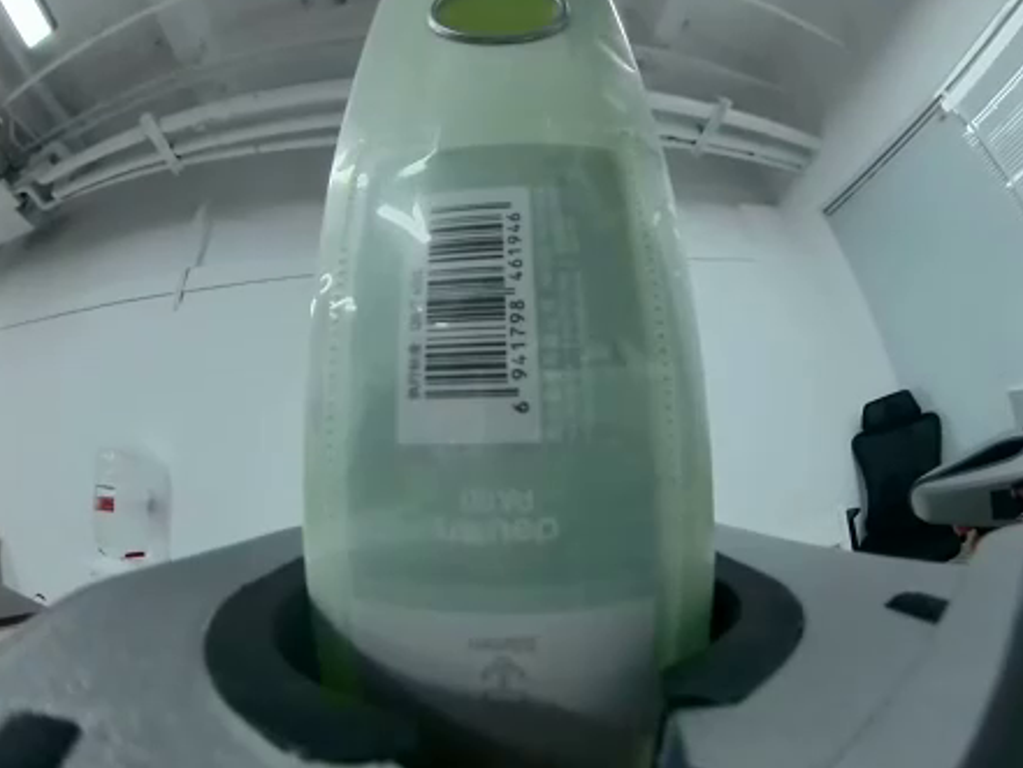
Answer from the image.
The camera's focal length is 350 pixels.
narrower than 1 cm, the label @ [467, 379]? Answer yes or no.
No
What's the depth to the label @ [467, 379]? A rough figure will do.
~6 cm
